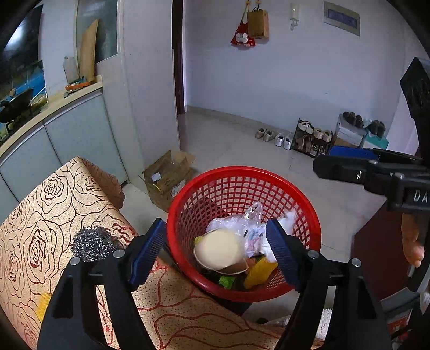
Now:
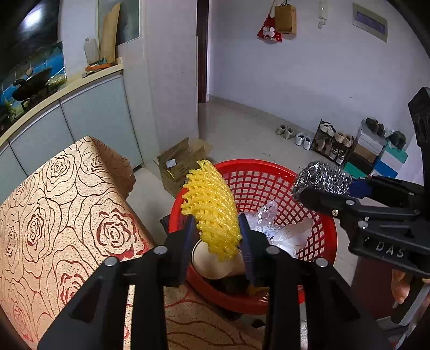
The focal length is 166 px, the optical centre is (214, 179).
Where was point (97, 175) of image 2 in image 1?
[93, 194]
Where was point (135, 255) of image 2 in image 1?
hidden
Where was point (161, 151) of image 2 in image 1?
[146, 165]
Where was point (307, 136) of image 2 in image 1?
[287, 137]
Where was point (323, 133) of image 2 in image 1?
[301, 131]
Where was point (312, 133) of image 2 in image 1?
[292, 133]
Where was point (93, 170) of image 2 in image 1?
[87, 189]
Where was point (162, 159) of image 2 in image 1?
[147, 173]
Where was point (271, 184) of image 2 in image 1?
[254, 187]
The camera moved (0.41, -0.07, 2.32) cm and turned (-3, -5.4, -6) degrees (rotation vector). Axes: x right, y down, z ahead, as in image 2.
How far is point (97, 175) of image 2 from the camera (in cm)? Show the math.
Match in image 1: (93, 194)
Lens distortion: too large to triangulate
Estimated depth ≈ 20.6 cm
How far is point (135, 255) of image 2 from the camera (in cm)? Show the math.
Match in image 1: hidden, so can't triangulate
Estimated depth ≈ 13.6 cm
